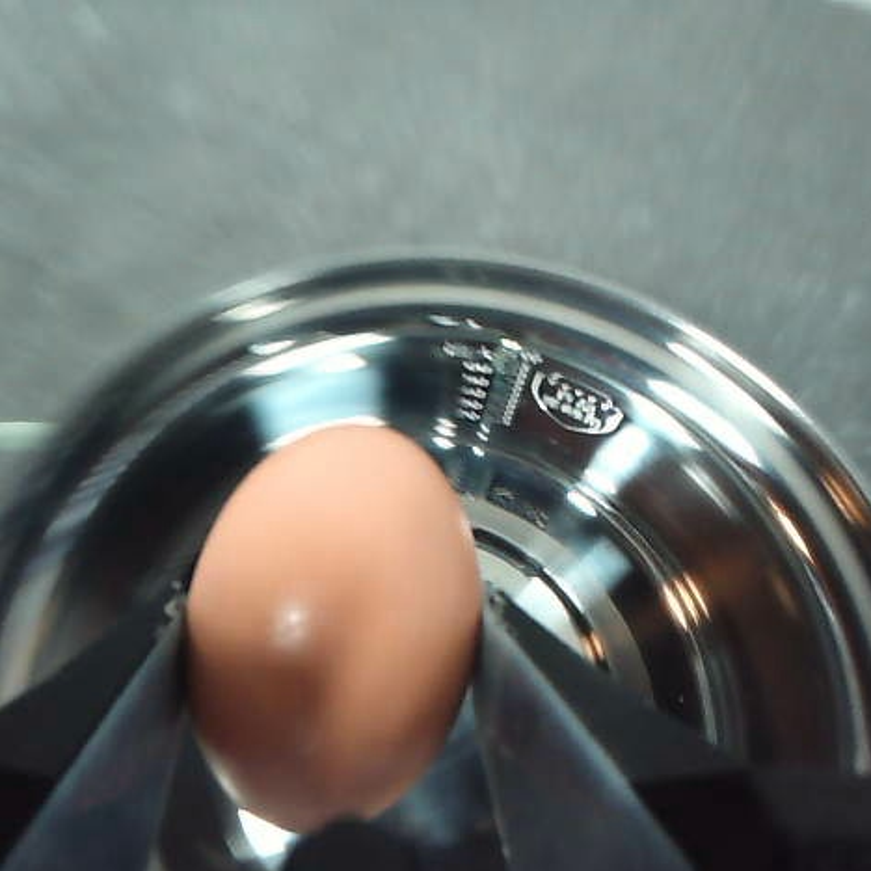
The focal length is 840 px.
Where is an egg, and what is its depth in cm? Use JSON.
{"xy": [335, 605], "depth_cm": 10.3}
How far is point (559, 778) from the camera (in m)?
0.092
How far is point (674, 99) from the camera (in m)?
0.426
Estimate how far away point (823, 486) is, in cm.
20.7
